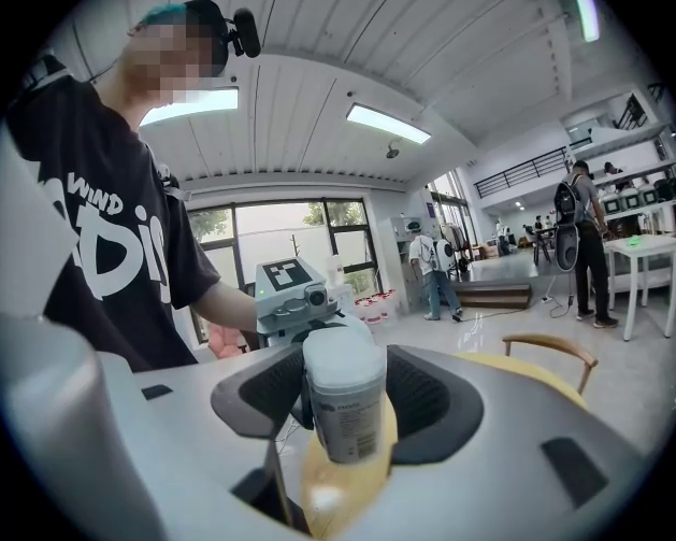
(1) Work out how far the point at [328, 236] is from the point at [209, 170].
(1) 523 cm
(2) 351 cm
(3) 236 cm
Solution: (3)
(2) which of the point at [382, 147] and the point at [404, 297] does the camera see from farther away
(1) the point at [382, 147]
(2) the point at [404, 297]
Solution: (2)
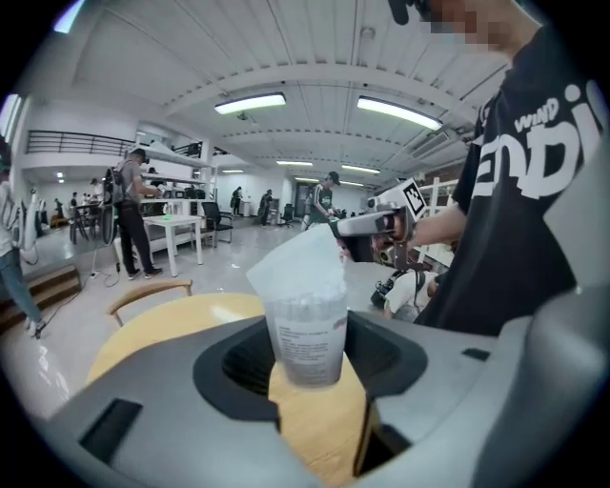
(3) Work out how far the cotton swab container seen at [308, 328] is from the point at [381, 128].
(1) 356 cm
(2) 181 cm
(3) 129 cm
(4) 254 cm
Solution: (1)
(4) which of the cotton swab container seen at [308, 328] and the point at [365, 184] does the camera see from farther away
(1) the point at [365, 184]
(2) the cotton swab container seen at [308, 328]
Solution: (1)
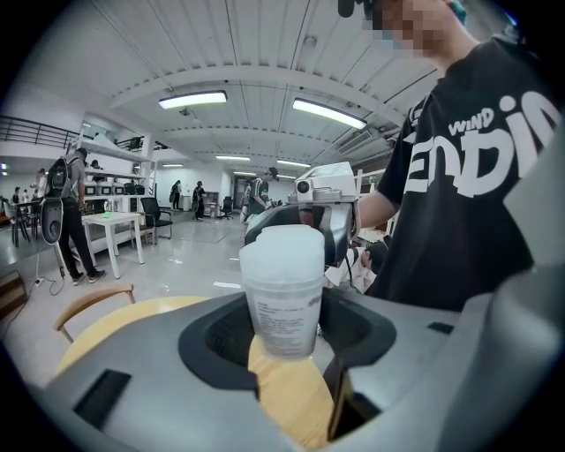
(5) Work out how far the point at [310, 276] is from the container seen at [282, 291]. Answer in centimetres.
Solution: 2 cm
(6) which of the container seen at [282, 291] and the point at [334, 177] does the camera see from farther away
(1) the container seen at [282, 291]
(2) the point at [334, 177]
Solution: (2)
